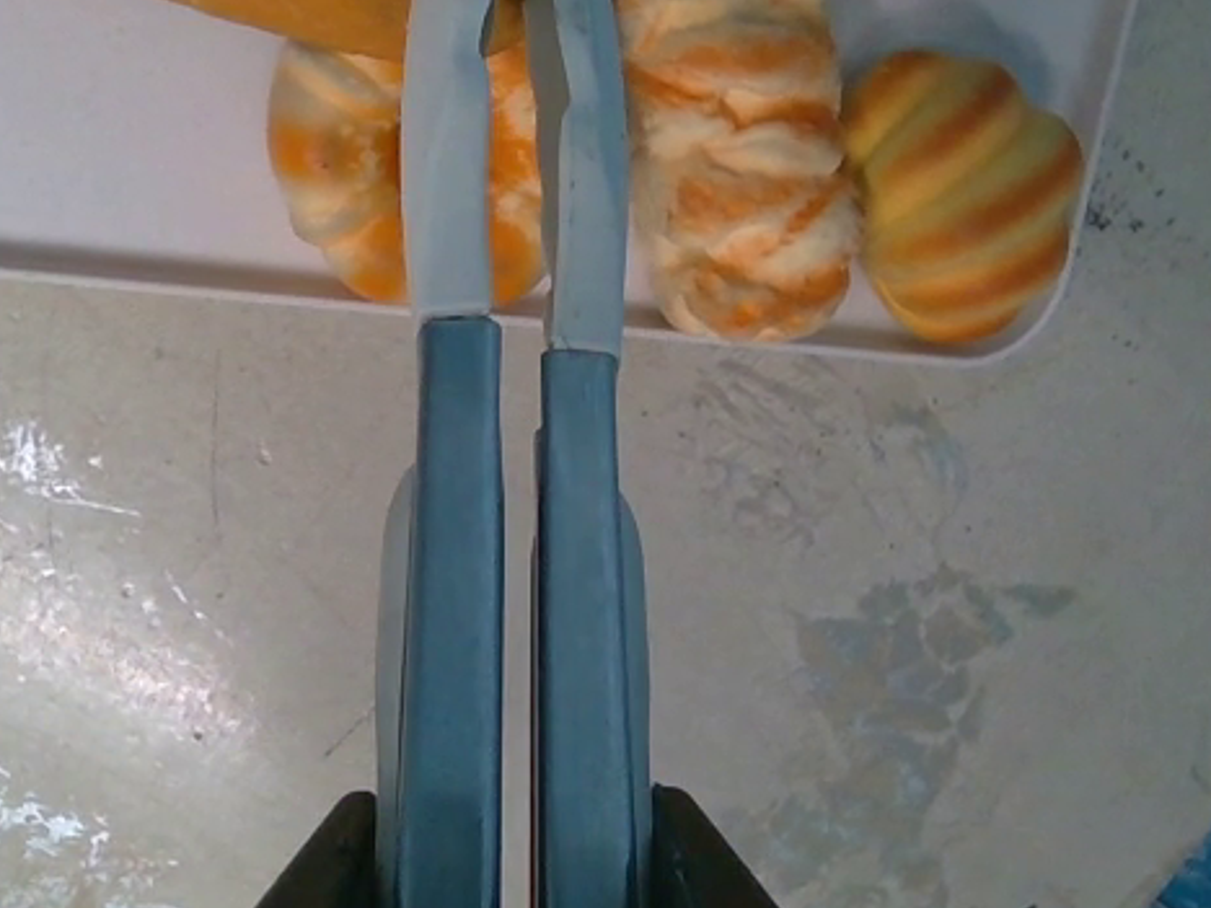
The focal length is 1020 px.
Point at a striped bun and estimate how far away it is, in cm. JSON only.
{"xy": [969, 172], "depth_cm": 28.6}
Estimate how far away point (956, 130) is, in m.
0.29
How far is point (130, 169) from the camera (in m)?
0.28
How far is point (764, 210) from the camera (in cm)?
27.6
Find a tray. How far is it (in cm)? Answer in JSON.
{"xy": [19, 115], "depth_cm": 27.2}
